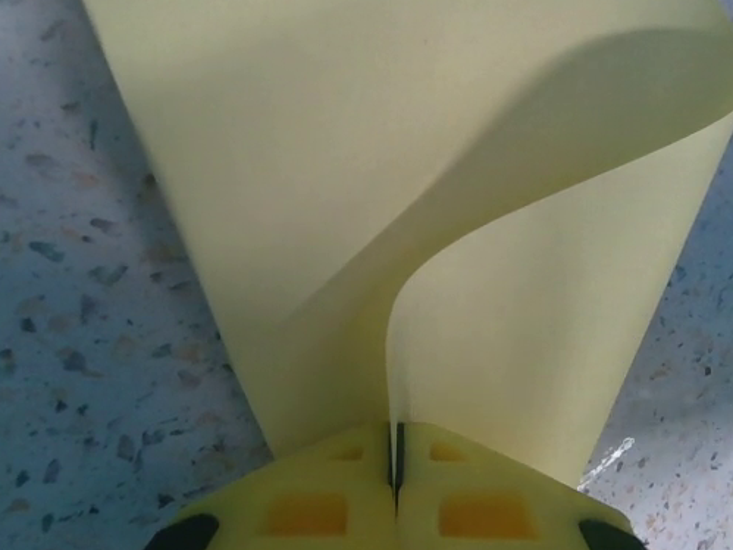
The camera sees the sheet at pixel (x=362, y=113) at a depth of 8.4 centimetres.
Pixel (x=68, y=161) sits 7.1 centimetres from the camera.
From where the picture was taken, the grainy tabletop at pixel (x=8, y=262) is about 7.1 centimetres away.
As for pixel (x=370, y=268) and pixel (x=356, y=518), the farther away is pixel (x=370, y=268).
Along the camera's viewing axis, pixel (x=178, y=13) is 7.1 centimetres out.
